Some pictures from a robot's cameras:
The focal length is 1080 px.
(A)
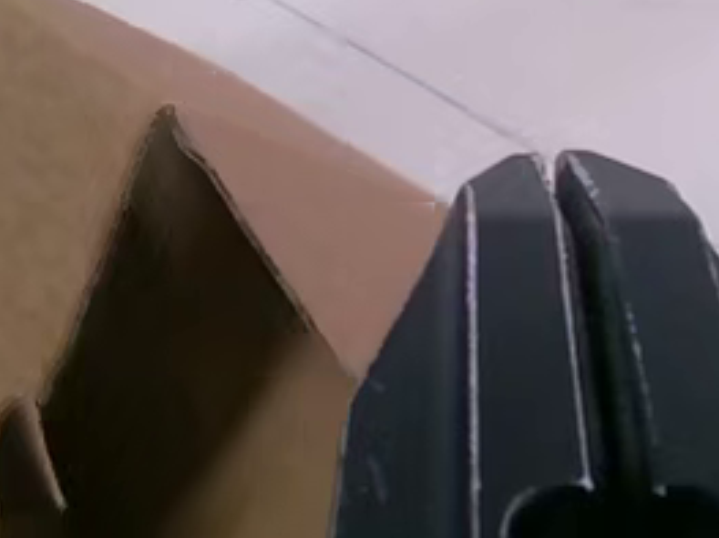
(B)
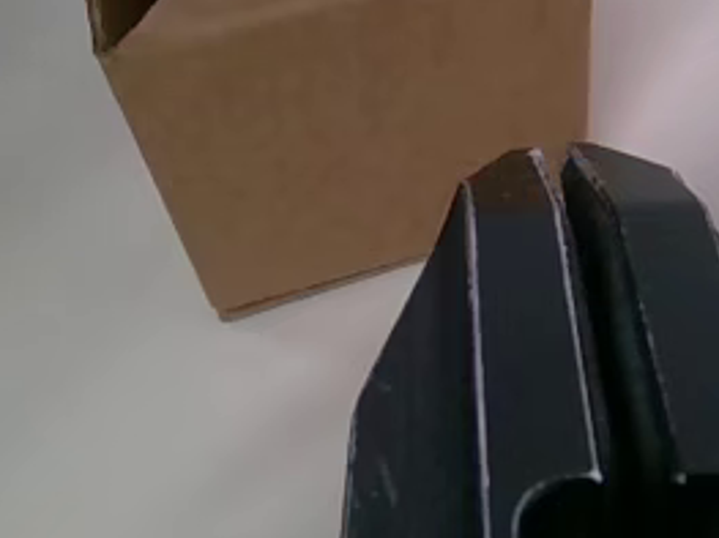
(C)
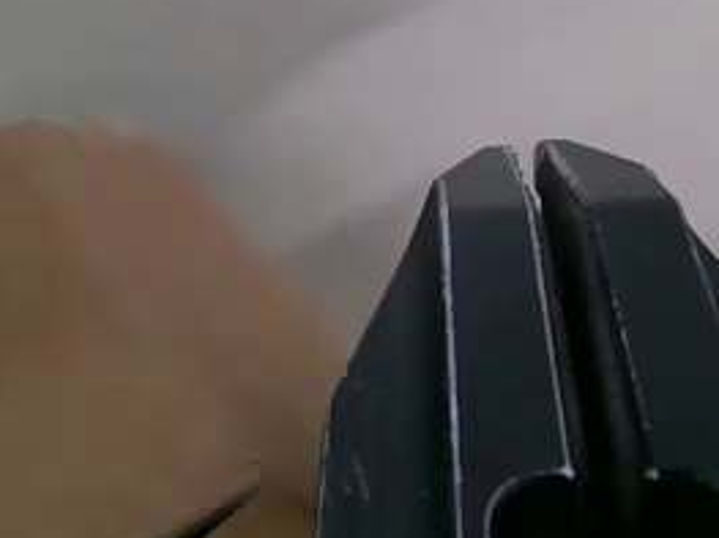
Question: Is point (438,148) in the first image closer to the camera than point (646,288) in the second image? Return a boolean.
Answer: False

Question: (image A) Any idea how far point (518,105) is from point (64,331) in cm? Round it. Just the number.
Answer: 32

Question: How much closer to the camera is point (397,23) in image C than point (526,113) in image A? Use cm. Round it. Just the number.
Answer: 18

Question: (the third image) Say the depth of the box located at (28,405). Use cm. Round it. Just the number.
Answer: 11

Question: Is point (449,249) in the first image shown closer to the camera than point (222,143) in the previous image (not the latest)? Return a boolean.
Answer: True

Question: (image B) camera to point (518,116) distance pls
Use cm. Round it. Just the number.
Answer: 15

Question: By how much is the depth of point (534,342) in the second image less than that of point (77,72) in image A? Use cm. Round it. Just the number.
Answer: 6

